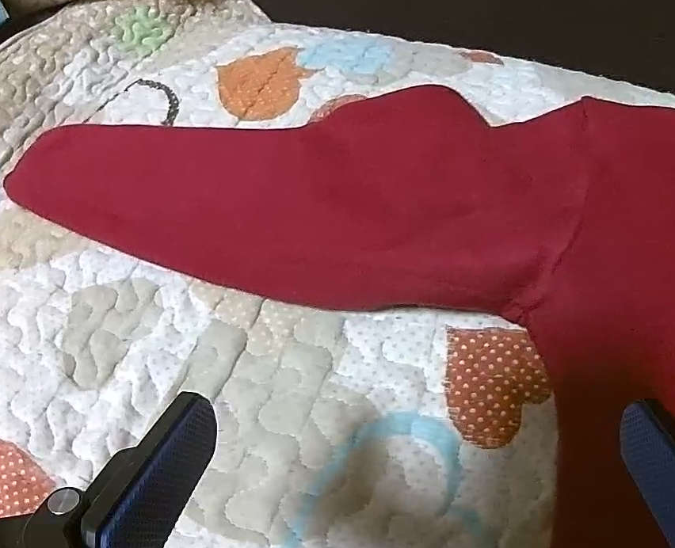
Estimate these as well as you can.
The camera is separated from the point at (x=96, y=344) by 0.237 m.
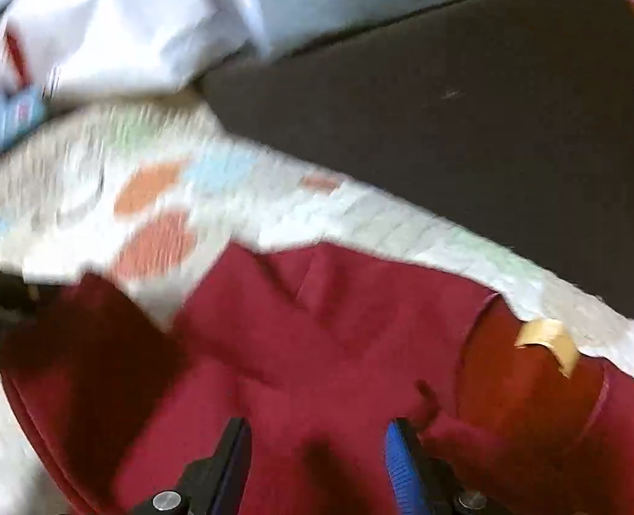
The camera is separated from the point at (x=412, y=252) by 0.273 m.
